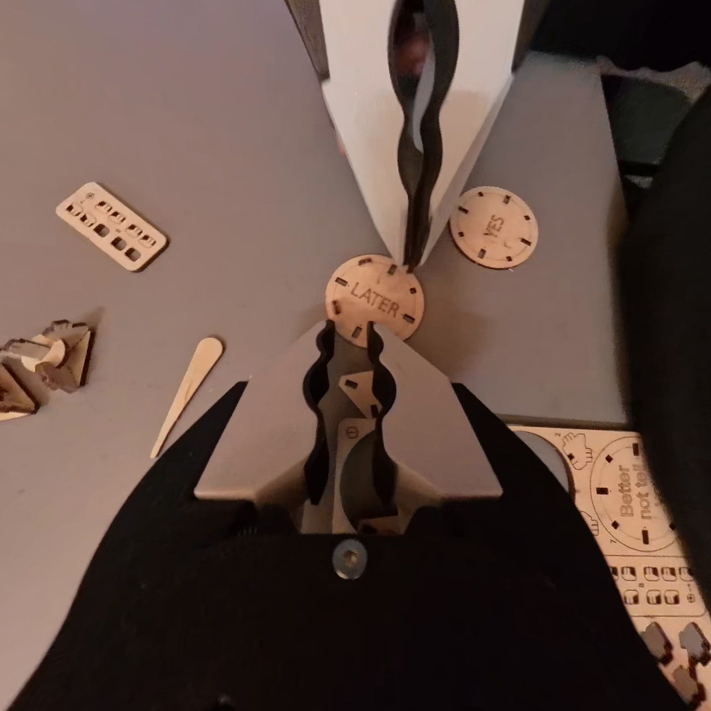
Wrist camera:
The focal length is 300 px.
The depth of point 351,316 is 15.6 centimetres.
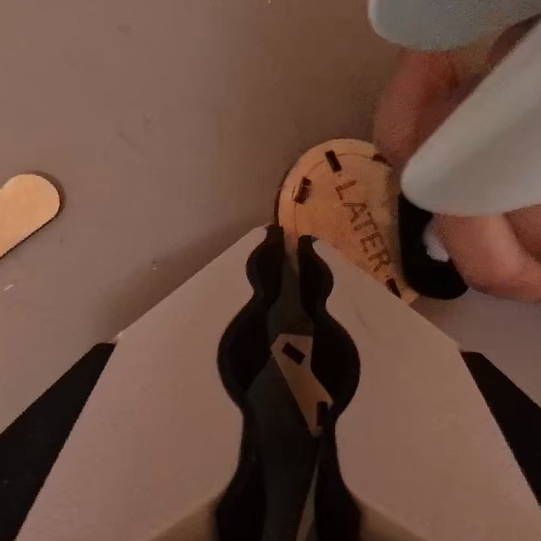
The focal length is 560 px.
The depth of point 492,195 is 6.7 centimetres.
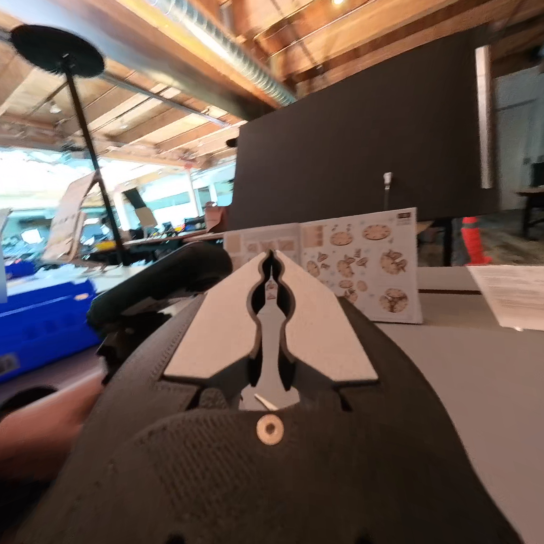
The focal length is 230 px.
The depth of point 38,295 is 49.6 centimetres.
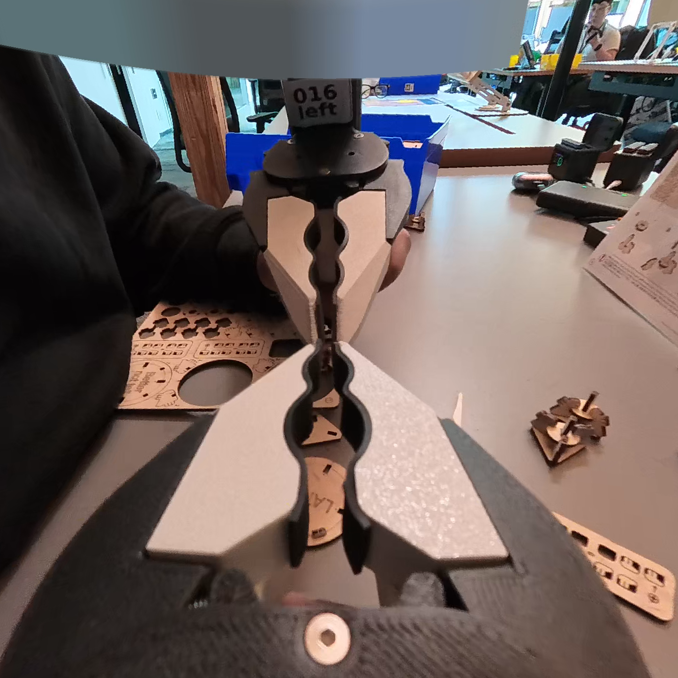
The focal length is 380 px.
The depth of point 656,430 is 23.5 centimetres.
